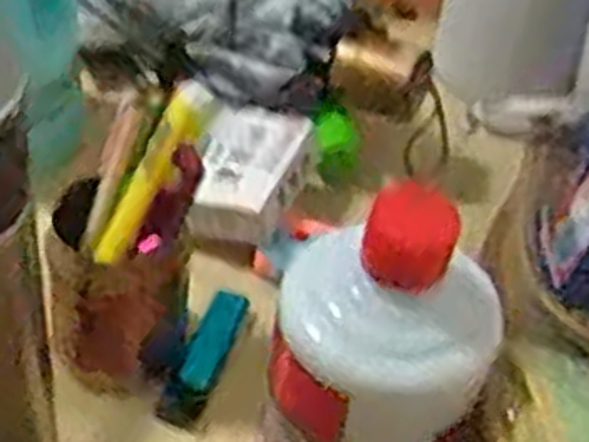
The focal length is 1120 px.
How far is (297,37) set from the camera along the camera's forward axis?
2.014 feet

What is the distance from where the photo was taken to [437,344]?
37.0 cm

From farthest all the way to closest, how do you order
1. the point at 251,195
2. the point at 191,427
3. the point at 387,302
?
the point at 251,195 > the point at 191,427 > the point at 387,302

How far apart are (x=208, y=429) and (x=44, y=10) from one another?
0.682 ft

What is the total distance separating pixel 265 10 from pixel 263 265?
137 mm

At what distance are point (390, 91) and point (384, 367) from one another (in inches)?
11.17

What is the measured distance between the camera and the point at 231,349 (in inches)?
21.61

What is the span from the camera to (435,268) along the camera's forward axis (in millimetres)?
366

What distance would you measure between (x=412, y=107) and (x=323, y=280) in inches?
10.57

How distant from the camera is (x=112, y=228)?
18.25 inches

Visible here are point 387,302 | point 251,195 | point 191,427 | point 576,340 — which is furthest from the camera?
point 251,195

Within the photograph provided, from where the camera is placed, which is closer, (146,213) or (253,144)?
(146,213)

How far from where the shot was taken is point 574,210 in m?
0.44

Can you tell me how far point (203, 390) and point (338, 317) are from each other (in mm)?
173

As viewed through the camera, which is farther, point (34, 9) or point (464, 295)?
point (34, 9)

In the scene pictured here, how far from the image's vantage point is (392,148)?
2.101ft

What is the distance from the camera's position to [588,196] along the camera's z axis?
1.420 ft

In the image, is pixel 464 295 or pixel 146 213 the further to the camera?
pixel 146 213

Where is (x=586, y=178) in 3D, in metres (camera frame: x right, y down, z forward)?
(0.109, -0.016, 0.433)

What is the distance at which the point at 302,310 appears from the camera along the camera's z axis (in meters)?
0.38

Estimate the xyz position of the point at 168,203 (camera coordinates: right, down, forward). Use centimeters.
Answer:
(-5.1, -0.7, 45.5)

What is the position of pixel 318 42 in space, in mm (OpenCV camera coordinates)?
(13, -96, 619)

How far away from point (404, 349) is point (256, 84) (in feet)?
0.95
